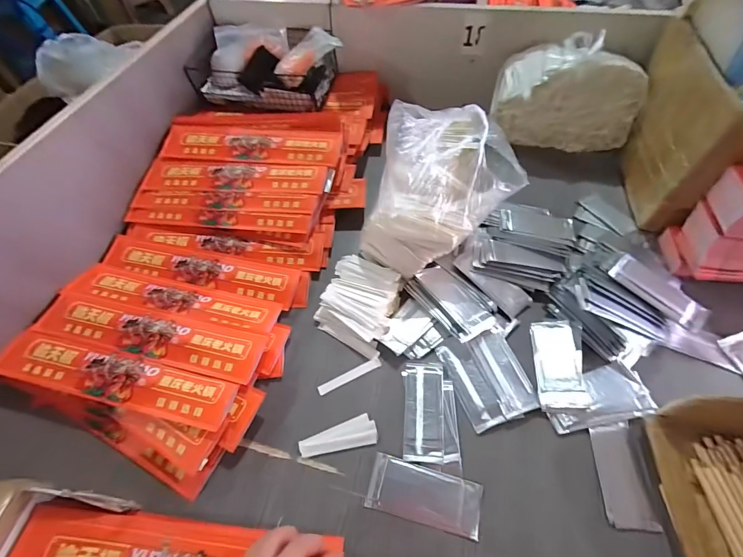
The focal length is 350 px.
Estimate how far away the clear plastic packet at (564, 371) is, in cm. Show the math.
Endpoints: (553, 320), (565, 409)
Actual span ≈ 11.8 cm
Apparent span = √((565 − 553)² + (409 − 320)²) = 90 px
Depth = focal length × actual span / apparent span = 350 × 11.8 / 90 = 45.9 cm
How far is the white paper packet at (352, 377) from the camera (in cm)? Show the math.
Endpoints: (318, 392), (380, 360)
Actual span ≈ 9.5 cm
Apparent span = √((380 − 318)² + (392 − 360)²) = 70 px
Depth = focal length × actual span / apparent span = 350 × 9.5 / 70 = 47.5 cm
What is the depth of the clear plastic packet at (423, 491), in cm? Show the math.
Endpoints: (370, 479), (480, 514)
Actual span ≈ 13.2 cm
Apparent span = √((480 − 370)² + (514 − 479)²) = 115 px
Depth = focal length × actual span / apparent span = 350 × 13.2 / 115 = 40.2 cm
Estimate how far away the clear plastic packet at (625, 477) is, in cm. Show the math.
Endpoints: (602, 426), (637, 531)
Actual span ≈ 12.7 cm
Apparent span = √((637 − 602)² + (531 − 426)²) = 111 px
Depth = focal length × actual span / apparent span = 350 × 12.7 / 111 = 40.0 cm
